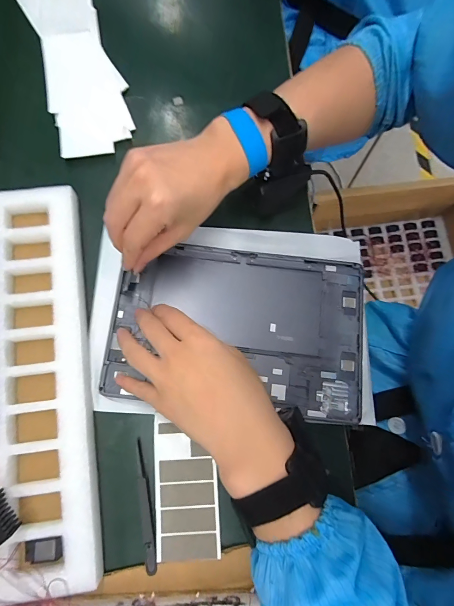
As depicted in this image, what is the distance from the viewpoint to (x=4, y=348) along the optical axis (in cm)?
29.2

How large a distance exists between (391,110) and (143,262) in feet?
0.879

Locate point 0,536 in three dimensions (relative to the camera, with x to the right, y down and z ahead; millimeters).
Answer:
(-175, 181, 226)

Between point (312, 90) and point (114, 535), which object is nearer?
point (114, 535)

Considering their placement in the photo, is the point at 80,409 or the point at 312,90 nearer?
the point at 80,409

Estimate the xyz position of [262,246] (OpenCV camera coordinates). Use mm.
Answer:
(37, -58, 361)

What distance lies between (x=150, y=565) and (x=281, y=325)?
9.95 inches

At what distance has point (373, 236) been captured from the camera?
102.0 centimetres

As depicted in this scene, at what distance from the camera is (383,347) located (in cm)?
42.5

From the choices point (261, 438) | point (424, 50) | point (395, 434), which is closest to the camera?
point (261, 438)

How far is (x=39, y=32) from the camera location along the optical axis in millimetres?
422

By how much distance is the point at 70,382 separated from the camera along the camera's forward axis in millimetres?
291

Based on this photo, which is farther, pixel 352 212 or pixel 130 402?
pixel 352 212

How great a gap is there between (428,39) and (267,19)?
24.8 centimetres

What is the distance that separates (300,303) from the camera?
349 mm

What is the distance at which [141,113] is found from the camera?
1.321ft

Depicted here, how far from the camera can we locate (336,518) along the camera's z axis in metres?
0.212

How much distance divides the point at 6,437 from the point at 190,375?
0.598ft

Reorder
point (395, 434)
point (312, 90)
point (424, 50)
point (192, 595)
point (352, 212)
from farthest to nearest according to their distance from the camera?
point (352, 212)
point (395, 434)
point (312, 90)
point (424, 50)
point (192, 595)

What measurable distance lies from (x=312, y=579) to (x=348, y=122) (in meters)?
0.368

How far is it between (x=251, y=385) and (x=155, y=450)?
0.123m

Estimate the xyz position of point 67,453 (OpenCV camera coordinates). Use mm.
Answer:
(-140, 134, 268)

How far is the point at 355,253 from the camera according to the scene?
1.208ft
